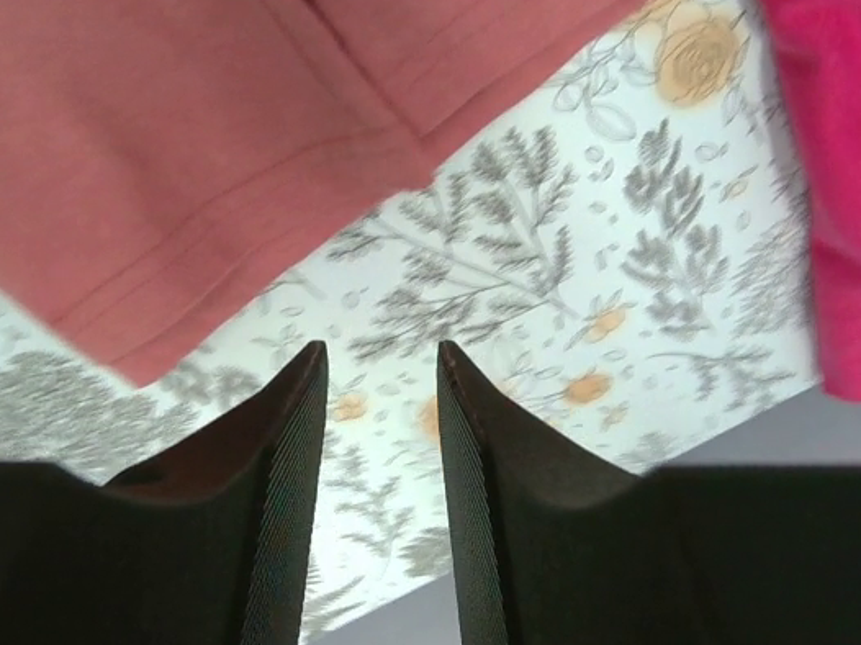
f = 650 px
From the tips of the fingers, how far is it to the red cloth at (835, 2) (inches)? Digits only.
6.0
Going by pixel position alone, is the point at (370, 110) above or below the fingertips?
above
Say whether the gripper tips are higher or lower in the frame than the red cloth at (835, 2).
lower
